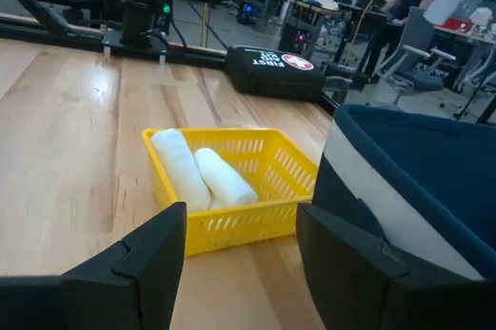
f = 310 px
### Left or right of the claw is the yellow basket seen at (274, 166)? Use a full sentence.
In the photo, the yellow basket seen at (274, 166) is found to the right of the gripper.

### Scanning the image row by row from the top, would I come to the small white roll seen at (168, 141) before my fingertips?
Yes.

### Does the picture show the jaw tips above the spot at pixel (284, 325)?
Yes.

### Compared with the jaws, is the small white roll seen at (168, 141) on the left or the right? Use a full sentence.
To grasp the small white roll seen at (168, 141), the jaws have to slide left.

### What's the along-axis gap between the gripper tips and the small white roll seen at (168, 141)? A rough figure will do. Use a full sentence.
Only counting the approach direction, the small white roll seen at (168, 141) is forward of the fingertip plane by 157 millimeters.

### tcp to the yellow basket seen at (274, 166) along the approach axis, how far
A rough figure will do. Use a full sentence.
Along the gripper's pointing direction, the yellow basket seen at (274, 166) lies ahead of the fingertips by 218 millimeters.

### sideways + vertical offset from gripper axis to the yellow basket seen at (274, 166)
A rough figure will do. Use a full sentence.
The sideways and vertical offset from the gripper's axis to the yellow basket seen at (274, 166) is 51 millimeters right and 69 millimeters down.

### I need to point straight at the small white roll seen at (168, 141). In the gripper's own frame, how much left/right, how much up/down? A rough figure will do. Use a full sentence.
Aligning the claw with the small white roll seen at (168, 141) in the gripper's frame takes 52 millimeters left and 21 millimeters down.

